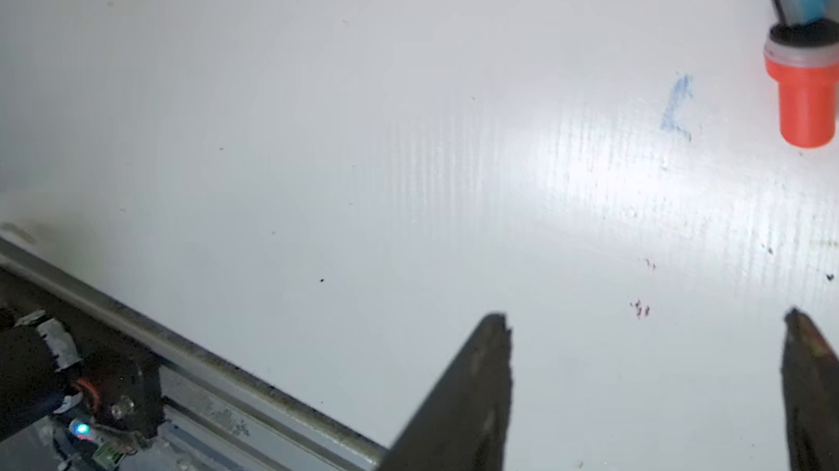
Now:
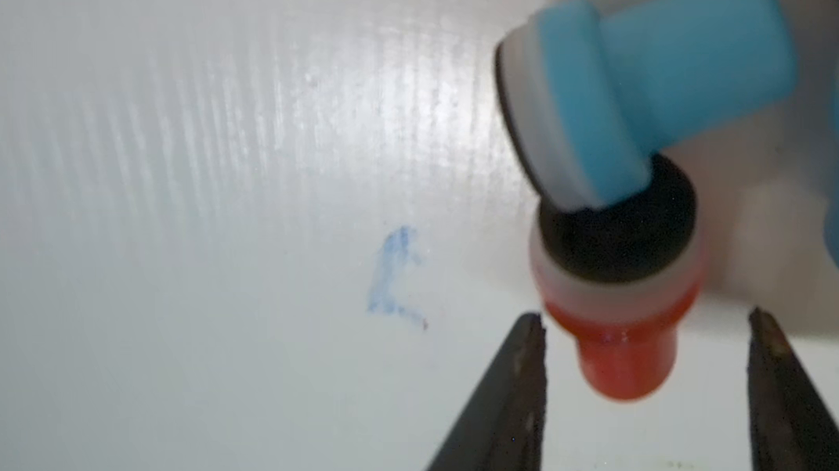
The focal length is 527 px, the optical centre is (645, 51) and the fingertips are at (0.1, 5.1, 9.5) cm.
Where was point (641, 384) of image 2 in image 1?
[814, 133]
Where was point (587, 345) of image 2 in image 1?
[790, 91]
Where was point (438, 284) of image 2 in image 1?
[701, 111]
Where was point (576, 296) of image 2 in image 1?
[786, 55]
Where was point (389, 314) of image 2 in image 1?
[671, 131]
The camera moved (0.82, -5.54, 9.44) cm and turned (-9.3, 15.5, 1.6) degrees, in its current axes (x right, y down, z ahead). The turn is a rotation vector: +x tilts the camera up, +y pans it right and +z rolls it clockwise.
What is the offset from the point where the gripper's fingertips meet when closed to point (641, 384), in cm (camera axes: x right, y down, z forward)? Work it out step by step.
In image 1: (814, 133)
Lens distortion: small
Without the rotation = (814, 133) rotated by (9.3, -15.5, -1.6) degrees = (666, 42)
Disparity in y = 42 − 384 = -342 px
Pixels from centre = 42 − 51 = -9 px
Depth = (focal length × move down − pixels from centre × move ahead) / disparity = (527 × (-5.54) − (-9) × 9.44) / (-342) = (-2919.58 − (-84.96)) / (-342) = -2834.62 / (-342) = 8.3 cm
Right of the camera ≈ -0.1 cm
Down from the camera ≈ 4.9 cm
From the fingertips = (right, down, depth) − fingertips = (-0.1, 4.9, 8.3) − (0.1, 5.1, 9.5) = (-0.2, -0.2, -1.2) cm
Would the fingertips close on that exact spot? yes
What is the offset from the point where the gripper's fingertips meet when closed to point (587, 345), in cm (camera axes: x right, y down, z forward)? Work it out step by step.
In image 1: (790, 91)
Lens distortion: small
Without the rotation = (790, 91) rotated by (9.3, -15.5, -1.6) degrees = (644, 3)
Disparity in y = 3 − 345 = -342 px
Pixels from centre = 3 − 51 = -48 px
Depth = (focal length × move down − pixels from centre × move ahead) / disparity = (527 × (-5.54) − (-48) × 9.44) / (-342) = (-2919.58 − (-453.12)) / (-342) = -2466.46 / (-342) = 7.2 cm
Right of the camera ≈ -0.8 cm
Down from the camera ≈ 3.8 cm
From the fingertips = (right, down, depth) − fingertips = (-0.8, 3.8, 7.2) − (0.1, 5.1, 9.5) = (-0.9, -1.3, -2.3) cm
Would the fingertips close on that exact spot? no
